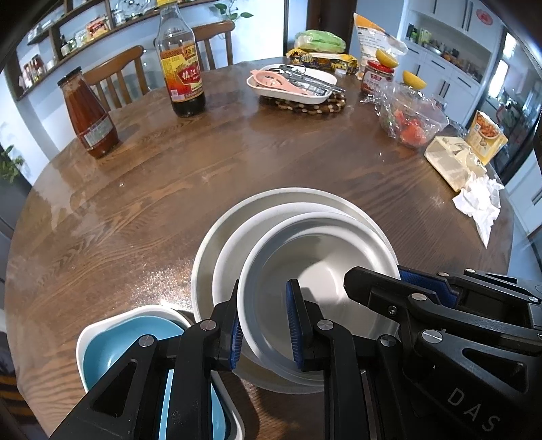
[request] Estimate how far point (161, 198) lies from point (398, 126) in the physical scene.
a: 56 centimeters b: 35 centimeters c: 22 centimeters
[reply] b
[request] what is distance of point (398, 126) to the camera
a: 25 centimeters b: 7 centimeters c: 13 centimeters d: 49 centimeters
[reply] a
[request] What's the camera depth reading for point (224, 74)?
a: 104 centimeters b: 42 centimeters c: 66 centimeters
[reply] b
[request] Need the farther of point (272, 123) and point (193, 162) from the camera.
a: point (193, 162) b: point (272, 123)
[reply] b
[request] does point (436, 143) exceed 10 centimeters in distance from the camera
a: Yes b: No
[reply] a
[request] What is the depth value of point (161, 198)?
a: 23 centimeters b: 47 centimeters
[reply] a
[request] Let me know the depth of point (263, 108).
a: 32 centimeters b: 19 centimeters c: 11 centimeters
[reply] a
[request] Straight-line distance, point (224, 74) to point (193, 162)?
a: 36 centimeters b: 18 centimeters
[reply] a
